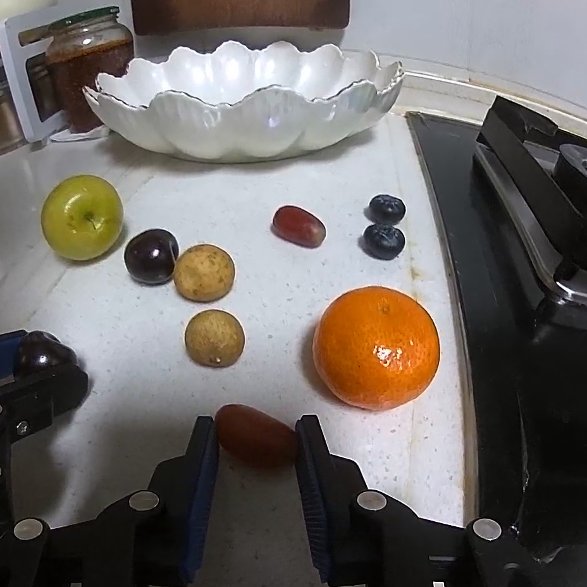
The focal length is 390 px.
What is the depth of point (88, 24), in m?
0.286
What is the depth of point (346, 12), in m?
0.317
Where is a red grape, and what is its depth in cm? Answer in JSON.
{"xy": [255, 434], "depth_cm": 11.7}
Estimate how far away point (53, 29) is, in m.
0.284
